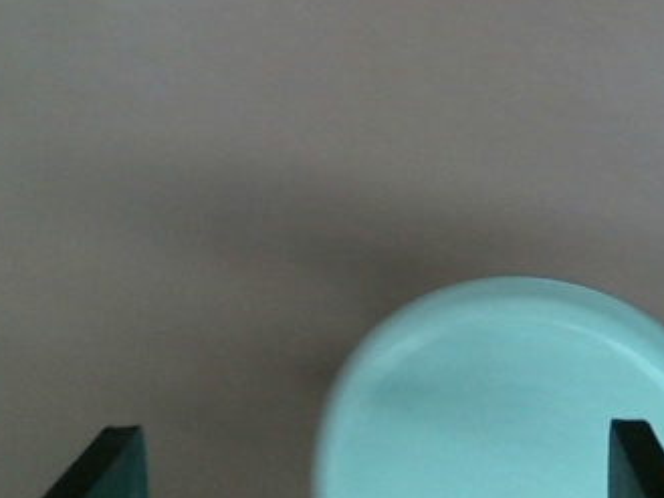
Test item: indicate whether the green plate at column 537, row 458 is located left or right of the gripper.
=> right
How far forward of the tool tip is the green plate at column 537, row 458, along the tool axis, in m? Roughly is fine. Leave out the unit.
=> 0.13
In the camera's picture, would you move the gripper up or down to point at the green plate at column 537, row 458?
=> down
